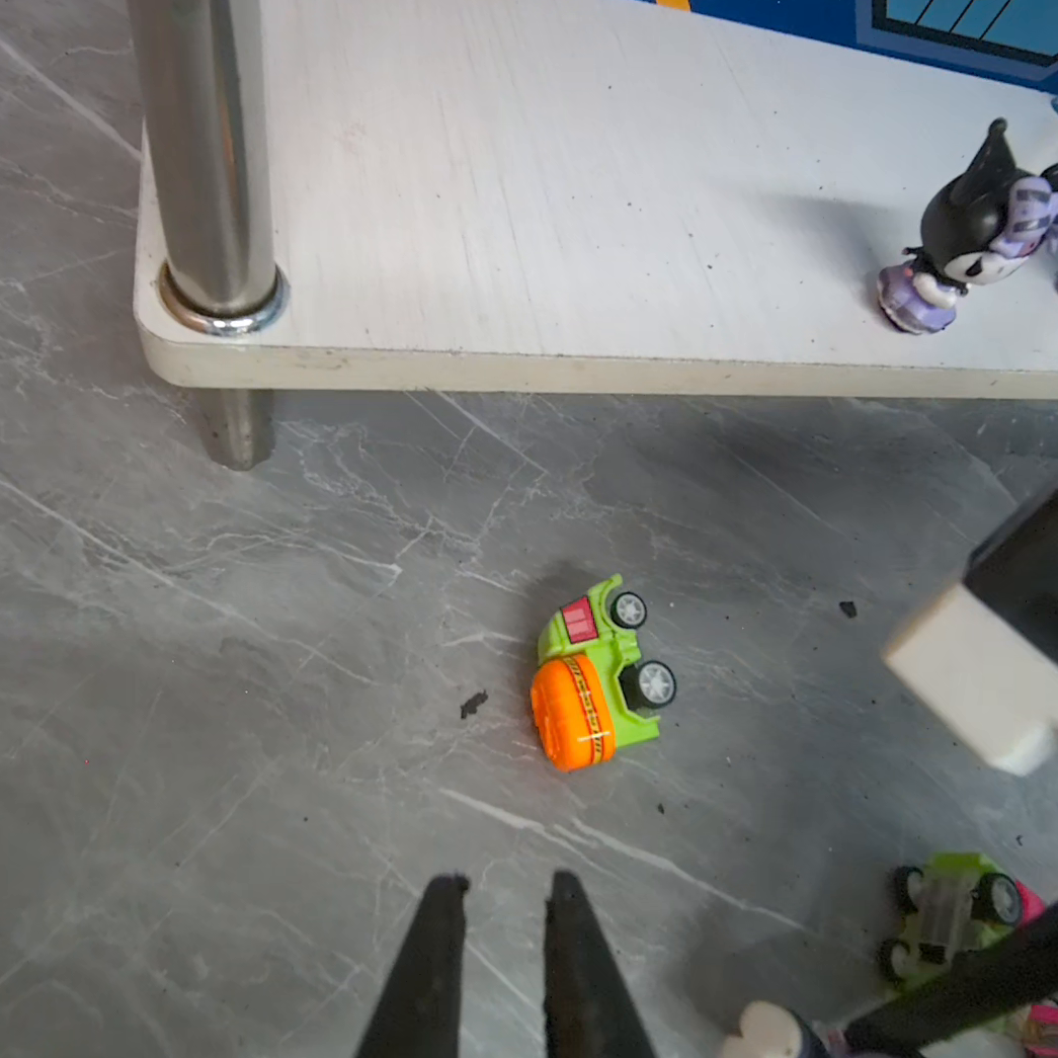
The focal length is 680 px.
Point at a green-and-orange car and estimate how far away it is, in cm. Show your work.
Position in the image: (599, 694)
Edge pixels: (531, 699), (641, 655)
Span in pixels = √((641 - 531)² + (699 - 655)²) = 118 px
Real span ≈ 3.5 cm
Depth = focal length × real span / span in pixels = 680 × 3.5 / 118 = 20.2 cm
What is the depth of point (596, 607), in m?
0.207
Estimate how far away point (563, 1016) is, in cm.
6.9
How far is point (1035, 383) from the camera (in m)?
0.269
